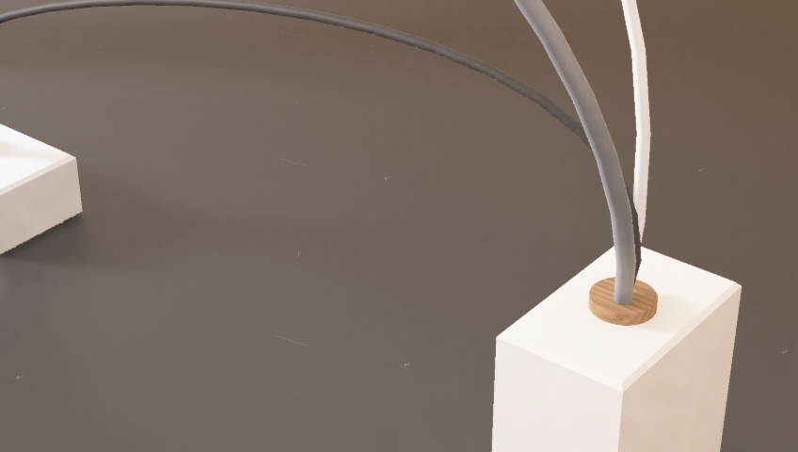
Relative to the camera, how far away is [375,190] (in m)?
0.863

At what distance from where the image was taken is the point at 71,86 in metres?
0.972

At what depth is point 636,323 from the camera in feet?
1.907

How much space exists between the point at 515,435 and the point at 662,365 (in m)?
0.062

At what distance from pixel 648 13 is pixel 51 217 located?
445mm

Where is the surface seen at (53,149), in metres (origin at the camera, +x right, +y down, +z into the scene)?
(-0.178, -0.040, 0.827)

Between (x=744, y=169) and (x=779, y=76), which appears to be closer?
(x=744, y=169)

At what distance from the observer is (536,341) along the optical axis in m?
0.573

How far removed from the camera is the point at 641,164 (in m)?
0.564

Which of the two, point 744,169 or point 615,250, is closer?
point 615,250

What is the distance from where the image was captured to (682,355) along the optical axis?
1.912 ft

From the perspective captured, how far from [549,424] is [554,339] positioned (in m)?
0.032

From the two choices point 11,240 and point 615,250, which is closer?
point 615,250

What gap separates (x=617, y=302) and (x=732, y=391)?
149 millimetres

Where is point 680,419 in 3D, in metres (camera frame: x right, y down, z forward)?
(0.106, 0.073, 0.602)

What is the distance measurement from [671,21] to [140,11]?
35.2cm

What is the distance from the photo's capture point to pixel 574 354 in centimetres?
56.6

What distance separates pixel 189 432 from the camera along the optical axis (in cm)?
68.3

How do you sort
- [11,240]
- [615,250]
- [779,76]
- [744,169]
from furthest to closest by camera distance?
[779,76]
[744,169]
[11,240]
[615,250]

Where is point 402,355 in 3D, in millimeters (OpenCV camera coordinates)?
(2, 59, 732)

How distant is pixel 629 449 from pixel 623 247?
0.076 m

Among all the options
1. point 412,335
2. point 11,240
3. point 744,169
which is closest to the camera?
point 412,335

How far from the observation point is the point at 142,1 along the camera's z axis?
0.676 meters
